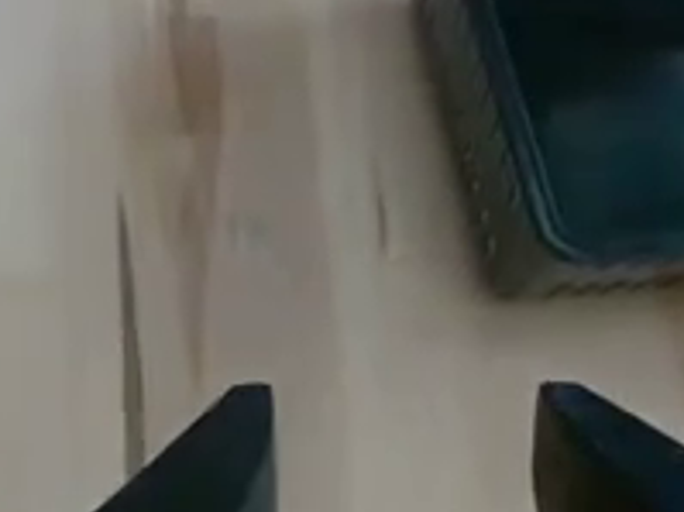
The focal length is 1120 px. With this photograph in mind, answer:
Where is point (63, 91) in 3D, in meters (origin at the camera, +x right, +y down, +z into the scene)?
(-0.060, -0.035, 0.239)

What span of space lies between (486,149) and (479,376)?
0.047 metres

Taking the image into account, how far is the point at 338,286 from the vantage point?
0.770 ft

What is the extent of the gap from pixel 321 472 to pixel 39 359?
5.8cm

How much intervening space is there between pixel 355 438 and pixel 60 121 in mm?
90

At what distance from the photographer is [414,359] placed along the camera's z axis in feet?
0.760

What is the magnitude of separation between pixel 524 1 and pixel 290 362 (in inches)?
4.52

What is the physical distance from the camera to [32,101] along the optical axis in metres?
0.236

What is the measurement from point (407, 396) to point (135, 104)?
0.085 m

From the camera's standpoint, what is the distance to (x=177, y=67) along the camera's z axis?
0.248 metres

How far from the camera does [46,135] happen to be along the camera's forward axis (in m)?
0.233

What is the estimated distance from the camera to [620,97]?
0.273 m

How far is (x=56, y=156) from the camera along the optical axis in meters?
0.231

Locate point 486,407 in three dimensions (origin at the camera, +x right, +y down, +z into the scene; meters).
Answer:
(0.029, 0.031, 0.231)

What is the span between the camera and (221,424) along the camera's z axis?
9.6cm

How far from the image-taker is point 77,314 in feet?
0.715

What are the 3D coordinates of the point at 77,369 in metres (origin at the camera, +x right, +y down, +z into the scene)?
(-0.051, 0.022, 0.213)

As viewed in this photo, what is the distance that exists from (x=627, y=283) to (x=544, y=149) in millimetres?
38
